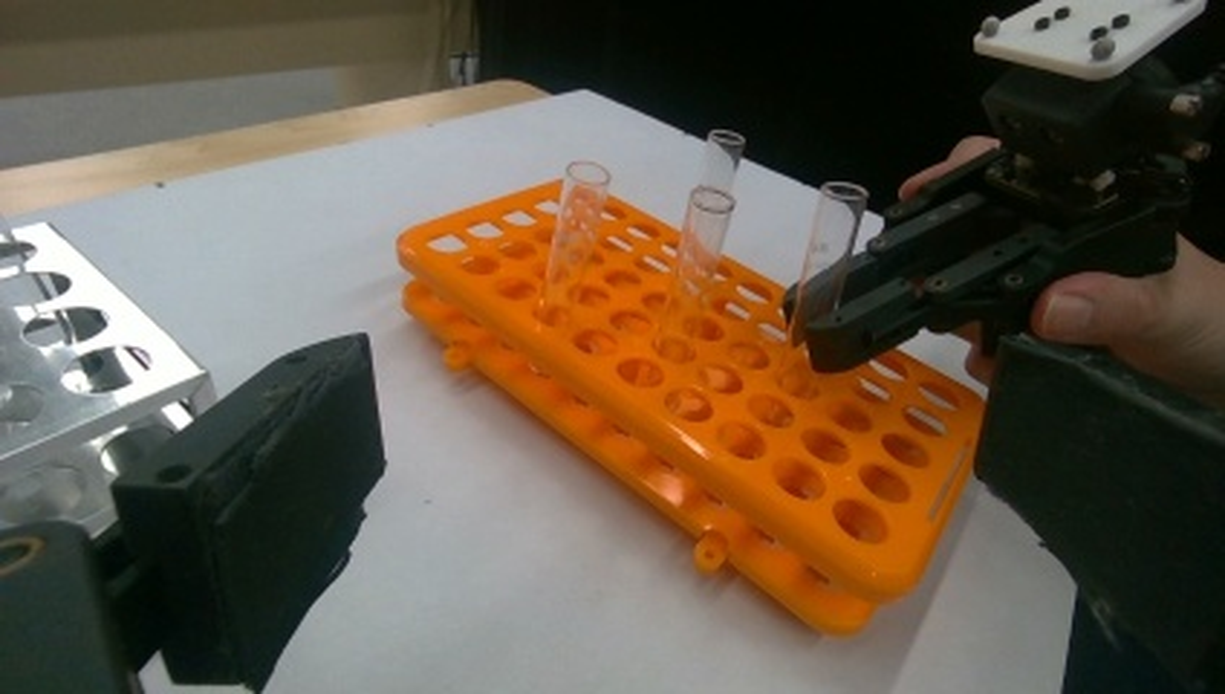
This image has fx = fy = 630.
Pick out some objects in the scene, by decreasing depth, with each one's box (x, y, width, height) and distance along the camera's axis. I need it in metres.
- orange test tube rack: [396, 182, 586, 454], 0.201 m
- silver metal rack: [0, 223, 217, 312], 0.158 m

